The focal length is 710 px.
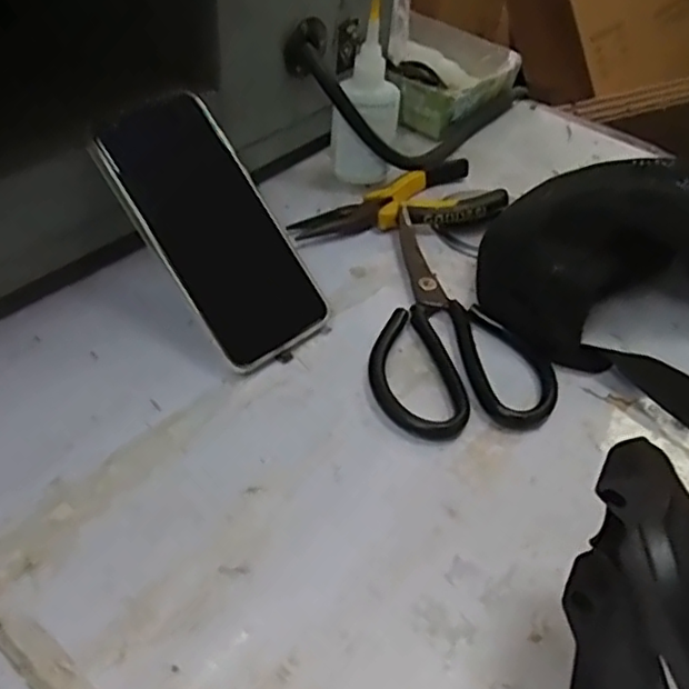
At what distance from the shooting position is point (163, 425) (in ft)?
1.241

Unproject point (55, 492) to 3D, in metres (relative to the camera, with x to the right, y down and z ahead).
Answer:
(-0.141, 0.072, 0.345)

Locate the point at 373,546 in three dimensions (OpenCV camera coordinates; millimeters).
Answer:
(14, 95, 335)

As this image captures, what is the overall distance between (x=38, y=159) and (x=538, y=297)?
0.949 feet

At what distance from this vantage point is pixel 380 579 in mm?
323

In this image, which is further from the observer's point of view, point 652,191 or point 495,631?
point 652,191

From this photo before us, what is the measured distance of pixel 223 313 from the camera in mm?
399

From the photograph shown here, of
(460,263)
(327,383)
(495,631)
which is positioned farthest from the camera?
(460,263)

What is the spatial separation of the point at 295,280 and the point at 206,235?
5.8 cm

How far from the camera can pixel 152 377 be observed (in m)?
0.401

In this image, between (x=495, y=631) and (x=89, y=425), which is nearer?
(x=495, y=631)

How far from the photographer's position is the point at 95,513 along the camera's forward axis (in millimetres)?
338

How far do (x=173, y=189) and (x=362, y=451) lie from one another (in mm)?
186

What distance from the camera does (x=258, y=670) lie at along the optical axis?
11.43 inches

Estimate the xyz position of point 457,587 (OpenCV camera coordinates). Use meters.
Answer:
(0.051, 0.110, 0.322)

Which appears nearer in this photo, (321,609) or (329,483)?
(321,609)

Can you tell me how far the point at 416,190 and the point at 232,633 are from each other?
14.12 inches

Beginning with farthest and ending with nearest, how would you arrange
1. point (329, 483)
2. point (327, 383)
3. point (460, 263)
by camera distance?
point (460, 263) → point (327, 383) → point (329, 483)

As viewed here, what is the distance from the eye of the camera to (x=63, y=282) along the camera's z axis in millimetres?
444

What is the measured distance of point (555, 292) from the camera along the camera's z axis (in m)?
0.402

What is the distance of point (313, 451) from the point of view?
372 millimetres

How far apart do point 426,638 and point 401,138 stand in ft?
1.387

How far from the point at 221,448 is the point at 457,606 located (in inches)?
5.54
